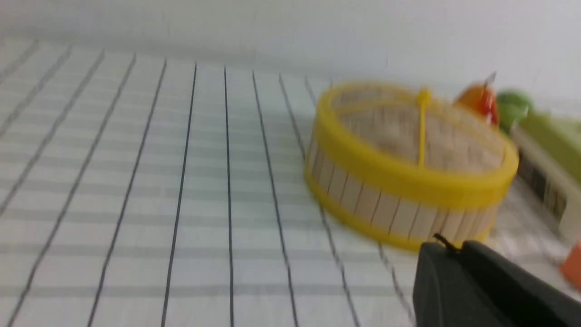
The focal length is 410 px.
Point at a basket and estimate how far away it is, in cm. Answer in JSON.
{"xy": [386, 209], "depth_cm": 39.3}
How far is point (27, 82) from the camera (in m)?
0.547
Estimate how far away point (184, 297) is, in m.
0.311
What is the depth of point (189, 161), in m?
0.466
